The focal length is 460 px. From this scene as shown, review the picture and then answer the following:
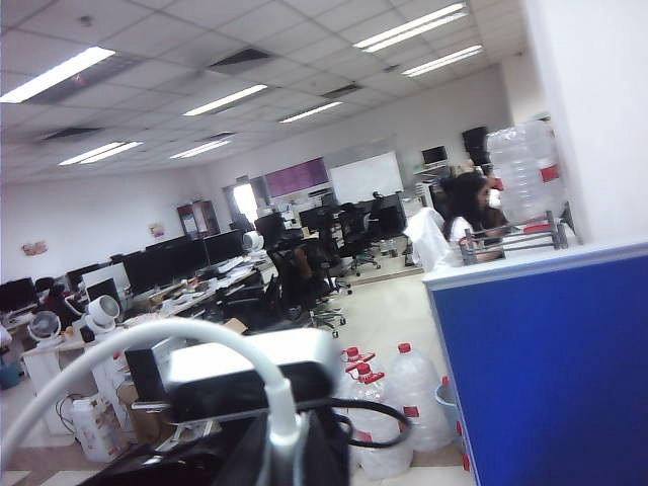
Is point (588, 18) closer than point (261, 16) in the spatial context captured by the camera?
Yes

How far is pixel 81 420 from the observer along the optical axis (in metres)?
2.57

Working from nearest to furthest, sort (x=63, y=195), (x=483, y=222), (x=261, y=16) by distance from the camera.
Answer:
1. (x=483, y=222)
2. (x=261, y=16)
3. (x=63, y=195)

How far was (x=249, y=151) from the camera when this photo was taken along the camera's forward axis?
602.7cm

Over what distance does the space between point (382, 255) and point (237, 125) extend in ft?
7.51

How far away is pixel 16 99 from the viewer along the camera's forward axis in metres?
3.06

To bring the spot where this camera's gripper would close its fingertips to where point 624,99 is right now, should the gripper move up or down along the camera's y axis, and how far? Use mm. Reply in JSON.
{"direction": "up", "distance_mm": 442}

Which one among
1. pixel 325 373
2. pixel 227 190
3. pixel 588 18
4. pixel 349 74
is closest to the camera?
pixel 325 373

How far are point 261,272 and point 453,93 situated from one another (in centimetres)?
345.6

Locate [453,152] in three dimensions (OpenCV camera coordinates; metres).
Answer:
(1.530, -1.107, 5.730)

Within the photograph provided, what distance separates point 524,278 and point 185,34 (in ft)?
9.47

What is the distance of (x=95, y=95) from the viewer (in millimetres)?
3507

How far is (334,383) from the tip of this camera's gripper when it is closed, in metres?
0.10

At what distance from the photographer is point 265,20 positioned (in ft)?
9.81

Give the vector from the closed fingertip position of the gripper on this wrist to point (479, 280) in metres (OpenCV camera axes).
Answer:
(0.222, 0.019, 0.563)

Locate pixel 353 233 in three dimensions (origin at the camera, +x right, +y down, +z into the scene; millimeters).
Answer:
(282, -95, 5406)

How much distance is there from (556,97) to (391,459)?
1386 mm

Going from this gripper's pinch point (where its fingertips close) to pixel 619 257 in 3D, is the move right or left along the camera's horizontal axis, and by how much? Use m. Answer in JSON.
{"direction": "right", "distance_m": 0.381}

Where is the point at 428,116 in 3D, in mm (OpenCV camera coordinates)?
(1229, -1549, 5738)

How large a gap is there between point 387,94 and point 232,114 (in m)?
1.92

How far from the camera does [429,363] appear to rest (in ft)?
6.95

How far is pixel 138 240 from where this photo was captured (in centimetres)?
571.3

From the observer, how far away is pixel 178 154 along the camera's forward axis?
5721mm

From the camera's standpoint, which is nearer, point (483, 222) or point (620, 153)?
point (620, 153)

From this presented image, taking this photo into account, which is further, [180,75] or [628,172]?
[180,75]

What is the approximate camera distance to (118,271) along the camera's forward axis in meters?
3.30

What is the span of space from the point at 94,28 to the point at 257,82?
1.71 meters
